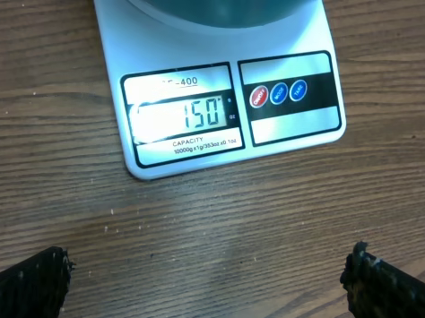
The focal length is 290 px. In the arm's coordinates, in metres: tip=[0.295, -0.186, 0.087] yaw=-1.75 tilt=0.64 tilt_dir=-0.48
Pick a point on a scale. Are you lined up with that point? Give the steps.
Scale: pixel (282, 135)
Where the gripper would land, going straight down: (179, 235)
Error right in the image ≈ 0.065 m
Error up in the image ≈ 0.066 m
Image right, in the arm's axes = (cos(yaw), sin(yaw)) = (cos(-1.75), sin(-1.75)) = (-0.178, -0.984)
Image up, in the arm's axes = (-sin(yaw), cos(yaw)) = (0.984, -0.178)
Move = error right · image right + error up · image up = 0.065 · (-0.178, -0.984) + 0.066 · (0.984, -0.178) = (0.053, -0.076) m
Target = tip + move = (0.295, -0.186) + (0.053, -0.076) = (0.348, -0.262) m
Distance to move = √(0.053² + (-0.076)²) = 0.093 m
Lined up (within 0.02 m)? 0.093 ≥ 0.02, so no
